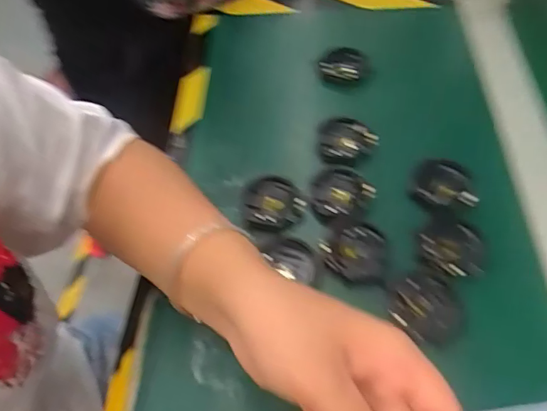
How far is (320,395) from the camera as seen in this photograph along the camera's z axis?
0.213 meters

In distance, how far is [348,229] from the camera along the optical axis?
0.378m

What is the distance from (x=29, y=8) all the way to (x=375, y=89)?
523mm

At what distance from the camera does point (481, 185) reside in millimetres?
393

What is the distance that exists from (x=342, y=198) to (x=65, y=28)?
0.573 metres

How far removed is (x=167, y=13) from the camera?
554mm

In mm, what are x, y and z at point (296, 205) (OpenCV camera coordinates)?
(18, 0, 385)

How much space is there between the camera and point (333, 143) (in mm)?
430

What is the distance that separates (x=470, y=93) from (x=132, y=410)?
17.32 inches

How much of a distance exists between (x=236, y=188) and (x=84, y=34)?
1.592 feet

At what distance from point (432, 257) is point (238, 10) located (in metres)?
0.369

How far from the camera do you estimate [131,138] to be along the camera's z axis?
0.368m

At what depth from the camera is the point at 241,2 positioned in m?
0.562

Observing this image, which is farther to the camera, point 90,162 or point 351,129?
point 351,129

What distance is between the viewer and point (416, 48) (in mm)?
504

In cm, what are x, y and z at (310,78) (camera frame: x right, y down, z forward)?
(4.1, -14.0, 53.3)

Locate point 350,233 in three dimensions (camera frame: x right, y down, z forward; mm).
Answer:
(61, 22, 377)

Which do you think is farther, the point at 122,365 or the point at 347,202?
the point at 347,202

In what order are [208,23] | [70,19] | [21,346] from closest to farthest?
[21,346] < [208,23] < [70,19]

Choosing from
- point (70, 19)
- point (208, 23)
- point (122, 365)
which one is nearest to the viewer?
point (122, 365)

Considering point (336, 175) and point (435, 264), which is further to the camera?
point (336, 175)

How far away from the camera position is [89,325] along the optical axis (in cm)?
55.4

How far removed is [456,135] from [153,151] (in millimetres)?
356
